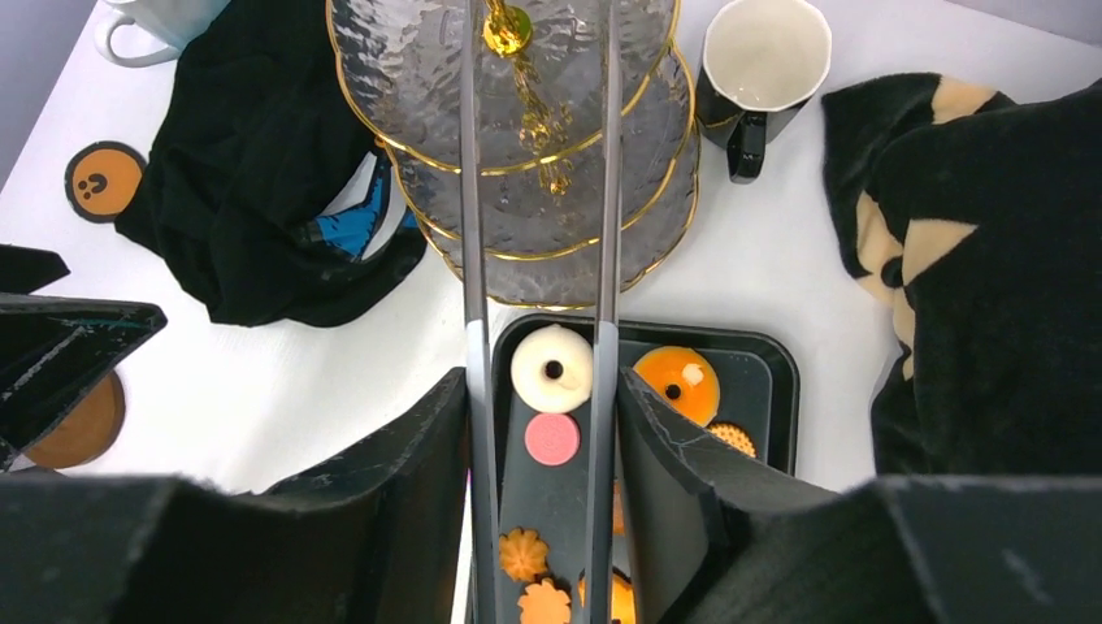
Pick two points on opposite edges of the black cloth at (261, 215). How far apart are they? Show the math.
Physical size ≈ 28.2 cm
Edges: (191, 43), (306, 323)
Size in the image = √((306 - 191)² + (323 - 43)²) = 303 px
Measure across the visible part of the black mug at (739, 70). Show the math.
Physical size ≈ 7.8 cm
Edges: (703, 45), (797, 110)
Size in the image = √((797 - 703)² + (110 - 45)²) = 114 px
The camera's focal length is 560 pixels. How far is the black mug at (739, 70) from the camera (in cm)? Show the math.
Distance from the camera = focal length × physical size / size in the image = 560 × 7.8 / 114 = 38.3 cm
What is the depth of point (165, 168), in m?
0.486
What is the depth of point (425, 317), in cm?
49.4
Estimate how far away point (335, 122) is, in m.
0.438
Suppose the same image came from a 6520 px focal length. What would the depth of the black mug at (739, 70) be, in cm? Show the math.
Distance from the camera = focal length × physical size / size in the image = 6520 × 7.8 / 114 = 446.1 cm
